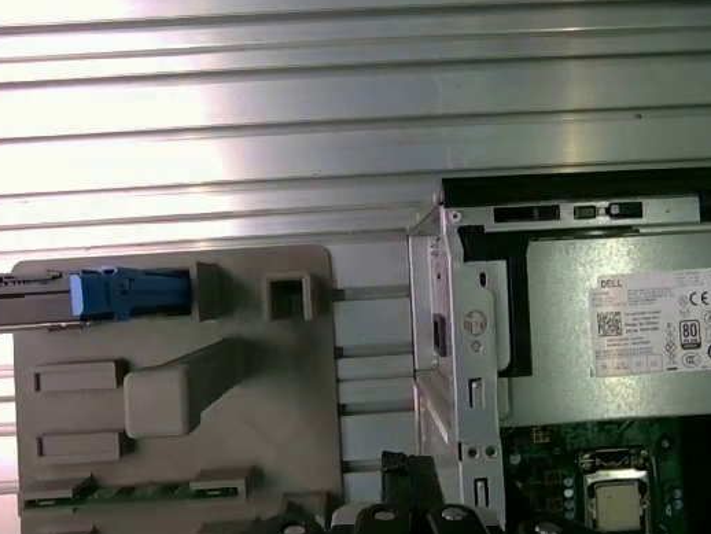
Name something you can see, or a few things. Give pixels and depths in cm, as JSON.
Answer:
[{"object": "disk", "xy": [76, 295], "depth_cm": 21.7}]

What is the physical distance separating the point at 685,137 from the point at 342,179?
24.9 centimetres

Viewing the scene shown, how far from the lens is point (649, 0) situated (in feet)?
1.256

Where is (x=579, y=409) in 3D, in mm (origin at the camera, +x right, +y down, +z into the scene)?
(92, 59, 219)

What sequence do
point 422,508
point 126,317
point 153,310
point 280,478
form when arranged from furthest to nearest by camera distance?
point 280,478 > point 153,310 > point 126,317 > point 422,508

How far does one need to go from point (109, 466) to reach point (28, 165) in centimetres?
21.6

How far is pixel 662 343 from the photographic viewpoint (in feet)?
0.719

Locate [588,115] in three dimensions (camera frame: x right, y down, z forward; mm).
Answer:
(167, -108, 381)

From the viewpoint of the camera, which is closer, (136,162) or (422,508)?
(422,508)

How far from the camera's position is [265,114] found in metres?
0.385

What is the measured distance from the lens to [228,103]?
385mm

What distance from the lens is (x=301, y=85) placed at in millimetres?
385

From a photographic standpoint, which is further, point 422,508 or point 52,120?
point 52,120

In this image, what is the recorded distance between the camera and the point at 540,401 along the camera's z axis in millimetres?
219

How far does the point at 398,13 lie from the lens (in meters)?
0.385

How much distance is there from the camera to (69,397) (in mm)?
372

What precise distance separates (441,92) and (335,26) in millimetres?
89

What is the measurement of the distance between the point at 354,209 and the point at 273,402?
14.4 centimetres
